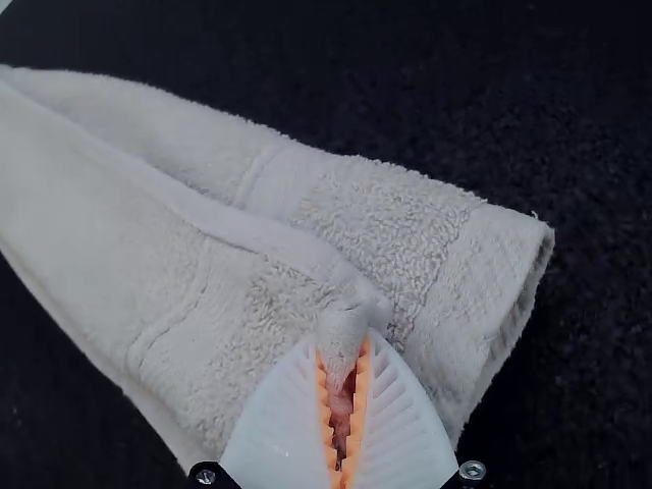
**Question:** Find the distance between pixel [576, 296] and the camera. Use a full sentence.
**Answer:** From where the picture was taken, pixel [576, 296] is about 0.137 m away.

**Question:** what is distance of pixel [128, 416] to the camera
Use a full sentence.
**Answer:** The estimated depth of pixel [128, 416] from the camera is 0.174 m.

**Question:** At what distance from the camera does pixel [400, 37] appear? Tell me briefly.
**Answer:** The camera's distance to pixel [400, 37] comes out to 0.207 m.

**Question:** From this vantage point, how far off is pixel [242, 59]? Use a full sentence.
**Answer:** From the viewpoint of this photo, pixel [242, 59] is 0.237 m away.

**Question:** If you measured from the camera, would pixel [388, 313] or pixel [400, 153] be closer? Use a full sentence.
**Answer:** Between pixel [388, 313] and pixel [400, 153], the one more in the foreground is pixel [388, 313].

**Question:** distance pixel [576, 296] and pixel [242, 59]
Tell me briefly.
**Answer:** The straight-line distance between pixel [576, 296] and pixel [242, 59] is 0.175 m.

